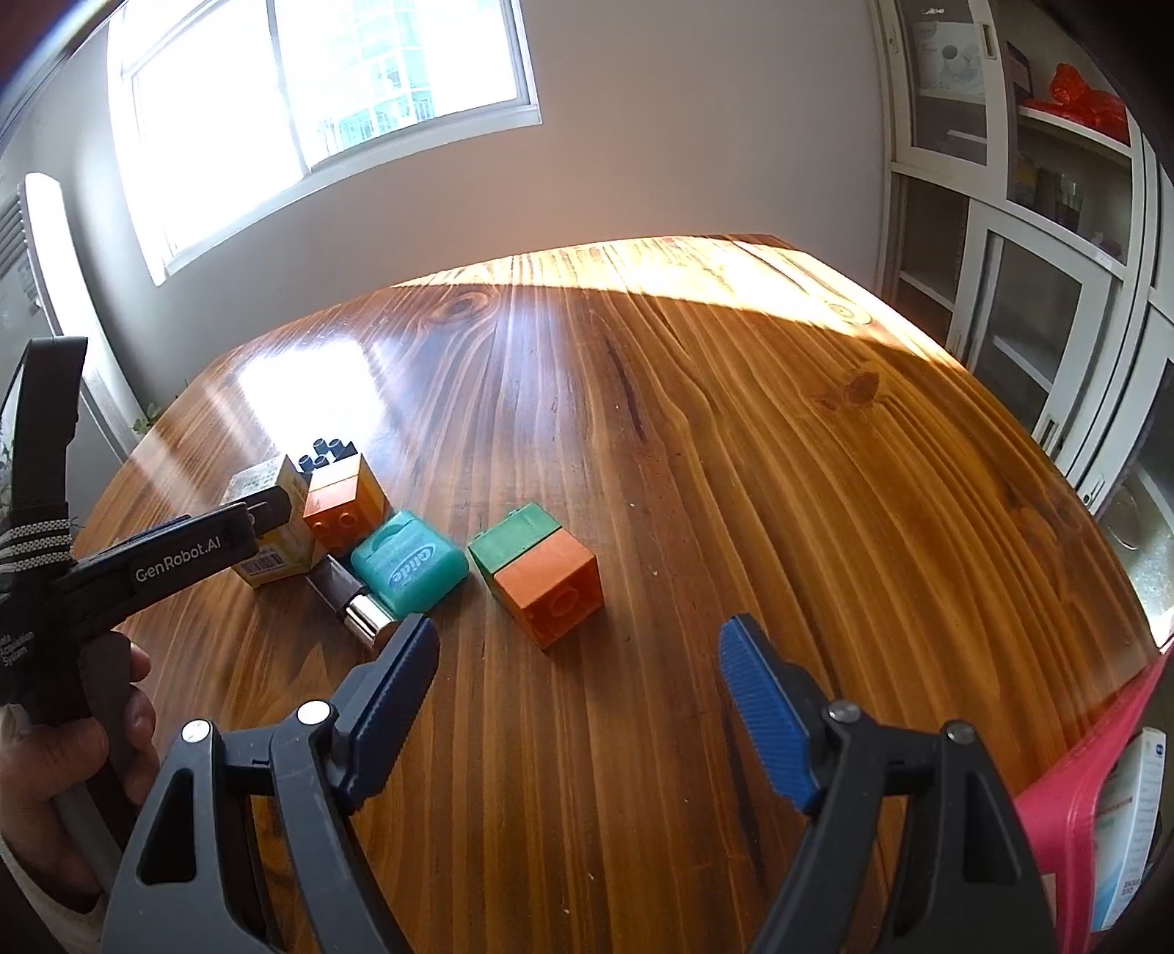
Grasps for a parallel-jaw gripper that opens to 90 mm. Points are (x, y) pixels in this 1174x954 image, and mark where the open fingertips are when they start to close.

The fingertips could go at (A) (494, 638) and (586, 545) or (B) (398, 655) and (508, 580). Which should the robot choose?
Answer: A

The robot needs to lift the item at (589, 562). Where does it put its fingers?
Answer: [[481, 647], [599, 538]]

